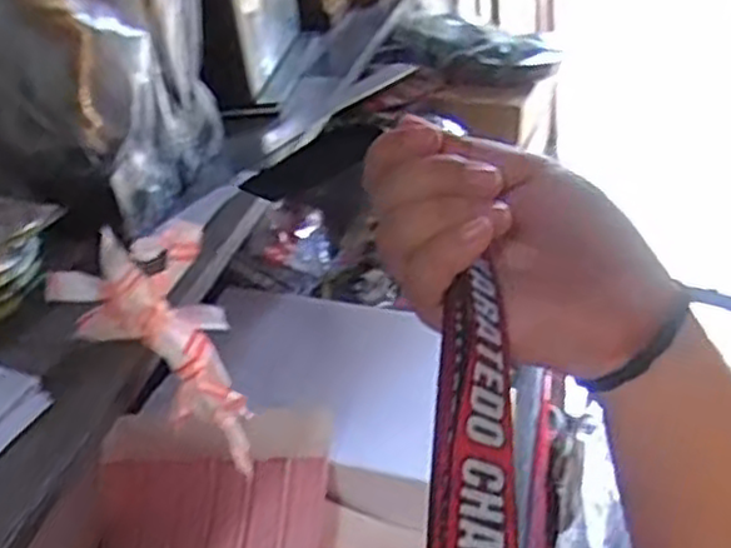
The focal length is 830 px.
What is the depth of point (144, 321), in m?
0.474
